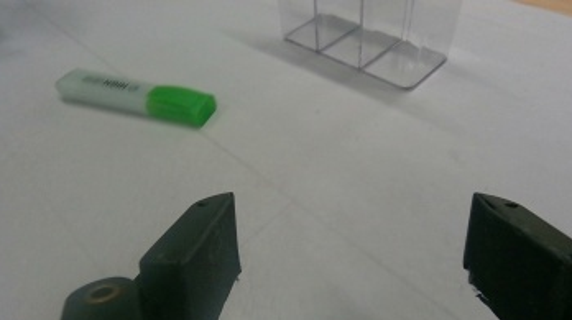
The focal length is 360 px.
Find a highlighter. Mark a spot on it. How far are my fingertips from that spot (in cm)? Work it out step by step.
Where the fingertips would meet: pixel (348, 217), depth ≈ 11.2 cm
Highlighter: pixel (176, 104), depth ≈ 23.0 cm
Ahead = object depth − fingertip depth = 23.0 − 11.2 = 11.8 cm
Right of the fingertips ≈ -10.1 cm
Down from the fingertips ≈ -6.6 cm
Distance = √(ahead² + right² + down²) = √(11.8² + (-10.1)² + (-6.6)²) = 16.9 cm
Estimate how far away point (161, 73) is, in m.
0.280
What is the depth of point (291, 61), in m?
0.282
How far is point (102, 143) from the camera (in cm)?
23.0
